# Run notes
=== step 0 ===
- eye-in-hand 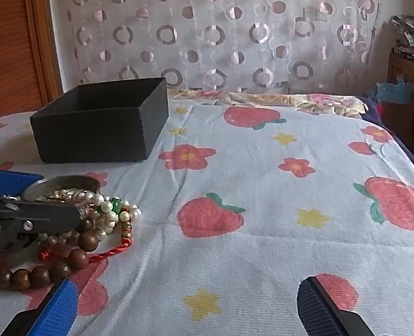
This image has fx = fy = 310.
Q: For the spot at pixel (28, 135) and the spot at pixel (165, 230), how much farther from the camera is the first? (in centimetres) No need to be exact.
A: ~18 cm
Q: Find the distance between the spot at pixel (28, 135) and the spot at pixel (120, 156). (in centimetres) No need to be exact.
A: ~20 cm
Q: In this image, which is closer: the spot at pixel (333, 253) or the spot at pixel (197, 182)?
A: the spot at pixel (333, 253)
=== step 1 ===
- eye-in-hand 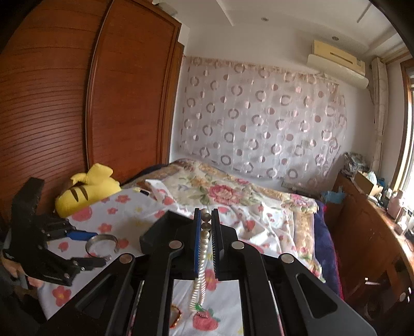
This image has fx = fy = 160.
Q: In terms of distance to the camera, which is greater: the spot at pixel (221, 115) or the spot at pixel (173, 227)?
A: the spot at pixel (221, 115)
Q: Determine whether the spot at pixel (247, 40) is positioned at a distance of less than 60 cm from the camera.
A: no
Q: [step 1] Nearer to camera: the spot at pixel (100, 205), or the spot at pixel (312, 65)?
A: the spot at pixel (100, 205)
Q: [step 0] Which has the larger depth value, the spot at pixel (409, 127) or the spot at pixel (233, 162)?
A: the spot at pixel (409, 127)
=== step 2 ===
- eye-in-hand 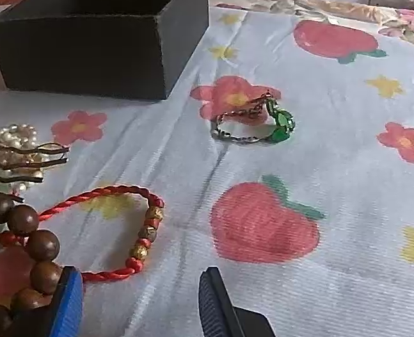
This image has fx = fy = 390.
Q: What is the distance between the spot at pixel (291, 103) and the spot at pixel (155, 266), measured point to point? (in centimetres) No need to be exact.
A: ~14 cm
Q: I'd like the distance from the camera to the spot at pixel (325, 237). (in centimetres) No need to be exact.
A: ~16 cm
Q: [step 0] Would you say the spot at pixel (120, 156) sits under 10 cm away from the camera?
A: no
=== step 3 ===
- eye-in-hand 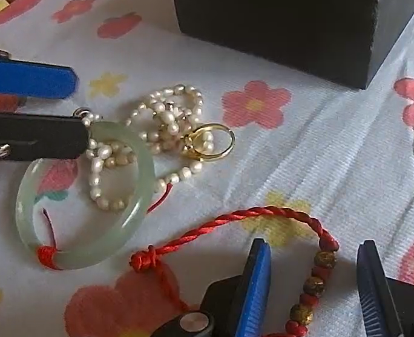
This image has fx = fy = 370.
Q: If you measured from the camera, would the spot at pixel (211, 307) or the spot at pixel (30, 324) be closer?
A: the spot at pixel (211, 307)
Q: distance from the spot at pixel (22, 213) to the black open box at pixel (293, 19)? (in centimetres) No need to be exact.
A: ~16 cm
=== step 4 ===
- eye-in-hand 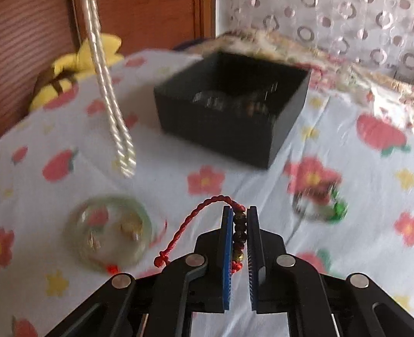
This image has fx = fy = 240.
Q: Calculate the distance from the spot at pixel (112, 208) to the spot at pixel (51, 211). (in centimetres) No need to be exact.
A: ~7 cm
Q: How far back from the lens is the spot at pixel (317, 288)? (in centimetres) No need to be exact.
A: ~6 cm
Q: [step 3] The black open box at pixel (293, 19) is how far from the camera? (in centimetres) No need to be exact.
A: ~17 cm
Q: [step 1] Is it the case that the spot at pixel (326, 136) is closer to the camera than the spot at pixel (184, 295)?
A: no
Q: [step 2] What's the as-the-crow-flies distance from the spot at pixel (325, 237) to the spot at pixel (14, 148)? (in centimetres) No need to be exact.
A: ~16 cm
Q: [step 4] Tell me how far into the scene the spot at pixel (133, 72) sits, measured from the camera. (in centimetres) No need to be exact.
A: ~39 cm
